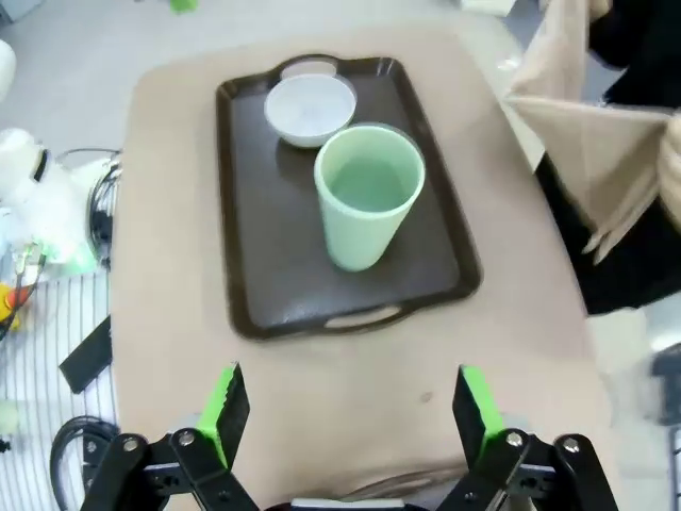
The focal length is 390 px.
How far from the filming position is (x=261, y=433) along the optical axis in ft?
1.251

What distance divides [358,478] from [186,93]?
1.951 feet

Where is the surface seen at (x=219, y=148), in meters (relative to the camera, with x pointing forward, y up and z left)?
(0.473, 0.153, 0.165)

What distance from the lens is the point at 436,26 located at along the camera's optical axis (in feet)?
2.026

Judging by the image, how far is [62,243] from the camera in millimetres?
547

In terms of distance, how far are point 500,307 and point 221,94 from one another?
483 mm

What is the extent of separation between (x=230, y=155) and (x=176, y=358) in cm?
26.9

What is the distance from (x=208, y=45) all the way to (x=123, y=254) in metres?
1.812

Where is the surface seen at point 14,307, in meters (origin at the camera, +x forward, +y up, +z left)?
(0.501, -0.075, 0.588)

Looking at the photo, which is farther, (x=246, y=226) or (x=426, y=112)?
(x=426, y=112)

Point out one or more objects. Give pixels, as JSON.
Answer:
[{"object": "tan cloth", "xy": [596, 149]}]

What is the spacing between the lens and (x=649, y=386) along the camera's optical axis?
122.7 centimetres

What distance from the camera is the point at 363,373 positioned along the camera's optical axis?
1.341 ft

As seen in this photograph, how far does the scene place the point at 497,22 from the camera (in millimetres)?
1911

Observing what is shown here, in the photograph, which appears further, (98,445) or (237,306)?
(98,445)

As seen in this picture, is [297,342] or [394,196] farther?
[297,342]

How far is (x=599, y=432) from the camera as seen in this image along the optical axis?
0.388 m

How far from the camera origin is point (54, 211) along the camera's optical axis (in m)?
0.506
